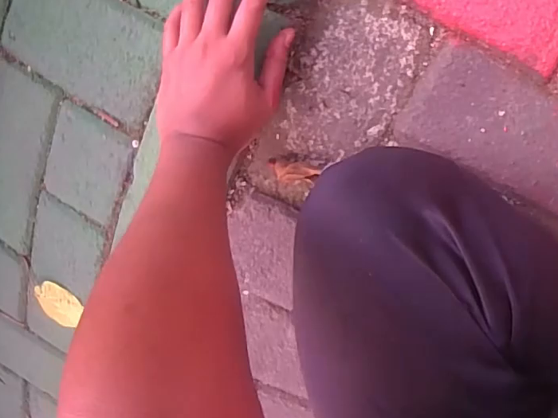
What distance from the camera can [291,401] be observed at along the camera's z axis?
54.9 centimetres

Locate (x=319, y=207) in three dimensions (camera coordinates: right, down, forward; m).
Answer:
(0.027, -0.001, 0.330)

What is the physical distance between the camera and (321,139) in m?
0.436

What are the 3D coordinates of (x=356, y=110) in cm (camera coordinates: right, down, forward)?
(6.6, -8.6, 41.8)

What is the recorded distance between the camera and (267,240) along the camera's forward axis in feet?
1.555

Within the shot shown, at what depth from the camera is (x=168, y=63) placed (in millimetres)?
387

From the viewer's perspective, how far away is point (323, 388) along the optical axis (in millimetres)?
374

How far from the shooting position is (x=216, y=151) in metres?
0.362

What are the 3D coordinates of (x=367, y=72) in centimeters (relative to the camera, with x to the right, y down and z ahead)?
(7.3, -11.6, 40.3)

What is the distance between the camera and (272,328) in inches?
20.26

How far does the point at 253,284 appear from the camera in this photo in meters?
0.497

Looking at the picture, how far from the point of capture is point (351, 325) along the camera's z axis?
1.059ft

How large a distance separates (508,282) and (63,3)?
0.459 meters

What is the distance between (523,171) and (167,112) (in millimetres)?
313
